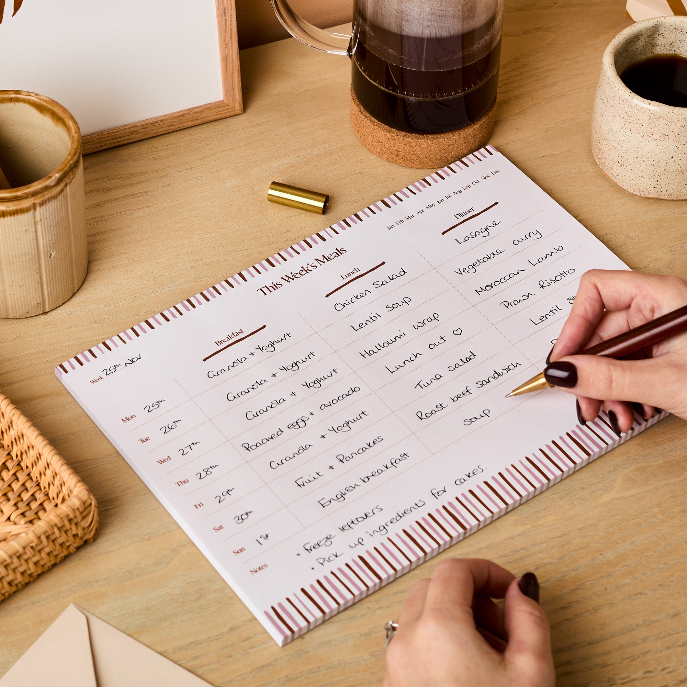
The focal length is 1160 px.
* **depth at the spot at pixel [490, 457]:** 0.66 m
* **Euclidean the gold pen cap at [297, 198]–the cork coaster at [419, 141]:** 0.09 m
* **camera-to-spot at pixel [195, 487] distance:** 0.65 m
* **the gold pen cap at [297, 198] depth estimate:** 0.77 m
